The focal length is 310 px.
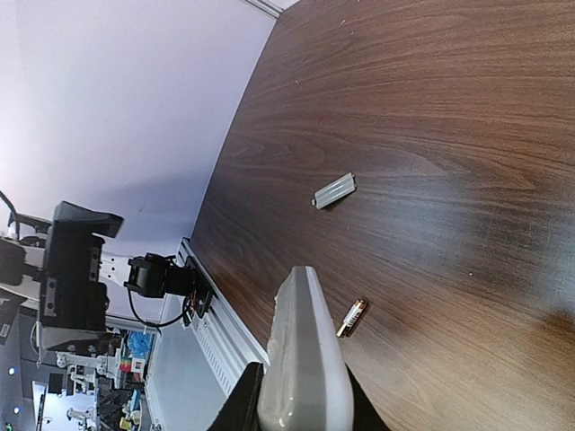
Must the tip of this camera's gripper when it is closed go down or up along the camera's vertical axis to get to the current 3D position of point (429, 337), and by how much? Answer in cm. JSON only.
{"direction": "down", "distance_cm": 4.4}

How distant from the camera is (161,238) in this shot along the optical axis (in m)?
0.78

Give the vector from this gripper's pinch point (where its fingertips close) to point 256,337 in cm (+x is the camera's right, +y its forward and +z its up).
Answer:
(-5.1, 31.3, -11.9)

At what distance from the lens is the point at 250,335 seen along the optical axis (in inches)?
16.46

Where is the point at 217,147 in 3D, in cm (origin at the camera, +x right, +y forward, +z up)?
(-20.0, 79.9, 17.9)

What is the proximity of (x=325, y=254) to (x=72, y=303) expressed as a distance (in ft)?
0.89

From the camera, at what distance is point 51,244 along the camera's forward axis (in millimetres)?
217

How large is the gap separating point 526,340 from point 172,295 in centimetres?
79.7

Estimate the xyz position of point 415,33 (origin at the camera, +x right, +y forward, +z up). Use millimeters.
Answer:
(152, 308, 221)

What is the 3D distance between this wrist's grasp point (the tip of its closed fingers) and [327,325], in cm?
2.2

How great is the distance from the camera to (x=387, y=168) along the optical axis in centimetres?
30.0

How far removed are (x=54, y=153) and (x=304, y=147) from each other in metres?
0.62

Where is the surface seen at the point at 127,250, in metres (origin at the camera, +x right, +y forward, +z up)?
(-0.440, 0.731, -0.097)

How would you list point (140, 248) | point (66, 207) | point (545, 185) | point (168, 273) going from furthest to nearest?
1. point (140, 248)
2. point (168, 273)
3. point (66, 207)
4. point (545, 185)

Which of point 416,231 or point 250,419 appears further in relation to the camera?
point 416,231

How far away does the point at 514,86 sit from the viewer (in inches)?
7.78

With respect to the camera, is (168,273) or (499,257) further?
(168,273)

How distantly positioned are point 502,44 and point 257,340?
0.46 meters

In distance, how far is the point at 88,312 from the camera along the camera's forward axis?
23.6 cm

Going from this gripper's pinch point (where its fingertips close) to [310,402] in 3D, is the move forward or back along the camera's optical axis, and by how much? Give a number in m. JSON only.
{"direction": "back", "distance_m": 0.037}

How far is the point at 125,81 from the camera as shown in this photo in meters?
0.64

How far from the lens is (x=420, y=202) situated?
0.26 m

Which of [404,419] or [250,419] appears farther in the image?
[404,419]

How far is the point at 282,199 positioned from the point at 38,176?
0.64 m

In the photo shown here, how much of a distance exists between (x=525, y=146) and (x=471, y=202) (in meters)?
0.07

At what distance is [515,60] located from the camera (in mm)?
198

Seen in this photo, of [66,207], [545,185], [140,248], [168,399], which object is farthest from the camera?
[140,248]
